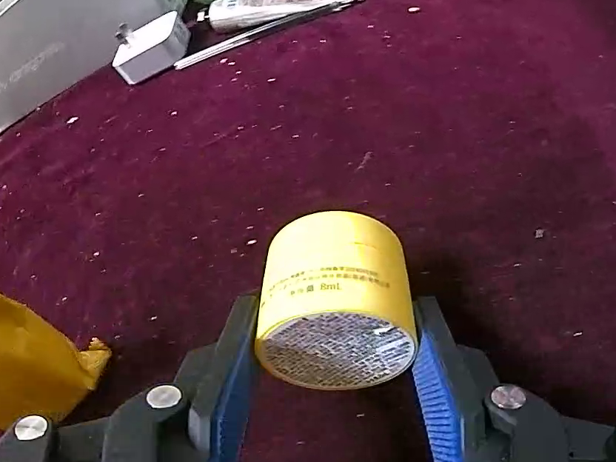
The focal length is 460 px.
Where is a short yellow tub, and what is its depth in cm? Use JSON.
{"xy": [334, 296], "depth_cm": 9.8}
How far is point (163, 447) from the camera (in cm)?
6.8
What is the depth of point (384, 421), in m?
0.115
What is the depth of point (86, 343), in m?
0.173
